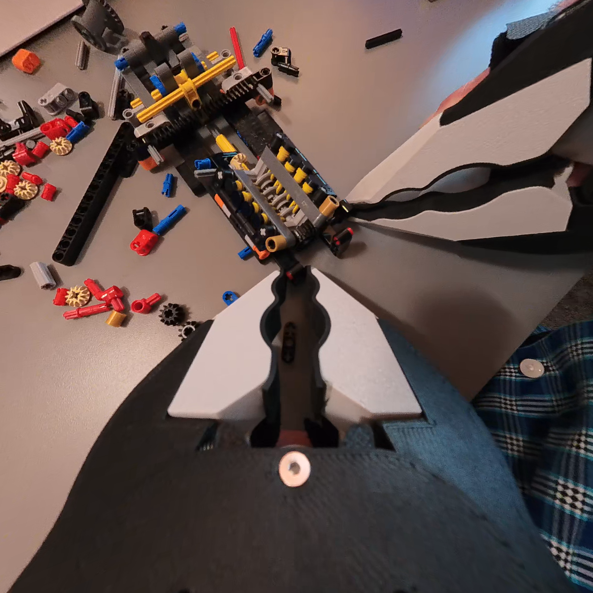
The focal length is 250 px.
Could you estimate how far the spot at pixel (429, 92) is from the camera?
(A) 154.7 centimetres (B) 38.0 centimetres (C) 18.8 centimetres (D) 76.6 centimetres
(C)
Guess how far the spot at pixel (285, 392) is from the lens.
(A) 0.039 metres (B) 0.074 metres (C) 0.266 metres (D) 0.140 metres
(D)
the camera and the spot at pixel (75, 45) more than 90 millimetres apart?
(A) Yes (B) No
(A)
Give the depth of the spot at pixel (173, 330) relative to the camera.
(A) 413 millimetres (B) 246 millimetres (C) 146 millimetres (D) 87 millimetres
(C)
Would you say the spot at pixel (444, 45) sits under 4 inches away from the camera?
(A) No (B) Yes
(A)
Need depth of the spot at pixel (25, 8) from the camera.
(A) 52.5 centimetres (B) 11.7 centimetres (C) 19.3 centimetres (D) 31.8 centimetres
(C)
